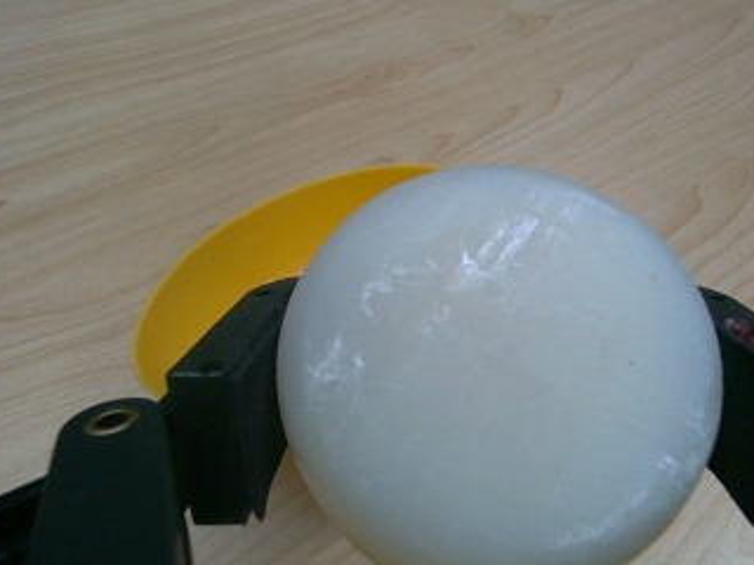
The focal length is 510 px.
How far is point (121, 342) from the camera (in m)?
0.199
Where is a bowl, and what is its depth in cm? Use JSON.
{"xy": [236, 267], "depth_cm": 17.5}
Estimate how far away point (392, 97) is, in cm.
28.7
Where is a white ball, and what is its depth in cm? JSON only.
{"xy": [500, 363], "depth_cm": 5.9}
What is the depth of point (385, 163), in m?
0.261
